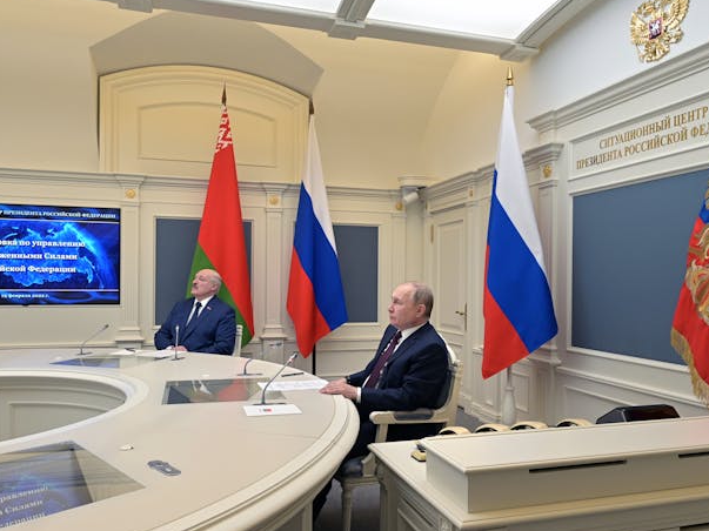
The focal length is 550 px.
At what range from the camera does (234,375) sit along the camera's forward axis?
2725 mm

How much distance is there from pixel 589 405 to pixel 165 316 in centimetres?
361

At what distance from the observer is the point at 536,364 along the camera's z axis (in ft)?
13.0

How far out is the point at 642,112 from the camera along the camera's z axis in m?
3.17

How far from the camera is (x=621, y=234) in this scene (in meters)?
3.28

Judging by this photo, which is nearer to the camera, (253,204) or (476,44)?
(476,44)

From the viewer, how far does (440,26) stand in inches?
151

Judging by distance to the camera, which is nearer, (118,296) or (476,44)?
(476,44)

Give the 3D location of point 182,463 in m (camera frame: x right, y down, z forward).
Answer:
(-0.43, 0.50, 1.37)

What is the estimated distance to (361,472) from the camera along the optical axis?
7.56ft

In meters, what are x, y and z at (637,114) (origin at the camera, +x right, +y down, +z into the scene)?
(1.62, -0.86, 3.20)

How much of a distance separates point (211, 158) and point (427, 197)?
219cm

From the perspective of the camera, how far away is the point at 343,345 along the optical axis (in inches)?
220

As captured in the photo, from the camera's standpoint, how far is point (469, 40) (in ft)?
12.8

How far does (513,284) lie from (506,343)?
382mm

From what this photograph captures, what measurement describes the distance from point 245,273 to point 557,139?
110 inches

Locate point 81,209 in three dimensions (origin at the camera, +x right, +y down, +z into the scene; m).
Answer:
(-2.38, -0.49, 4.76)

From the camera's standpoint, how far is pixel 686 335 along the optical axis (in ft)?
7.78

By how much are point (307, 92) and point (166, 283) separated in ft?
7.56

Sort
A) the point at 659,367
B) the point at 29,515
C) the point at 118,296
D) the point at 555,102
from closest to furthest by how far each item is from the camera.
the point at 29,515 → the point at 659,367 → the point at 555,102 → the point at 118,296

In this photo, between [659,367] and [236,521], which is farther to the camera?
[659,367]

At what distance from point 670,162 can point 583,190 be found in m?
0.63

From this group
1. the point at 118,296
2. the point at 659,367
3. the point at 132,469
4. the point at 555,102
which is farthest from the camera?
the point at 118,296
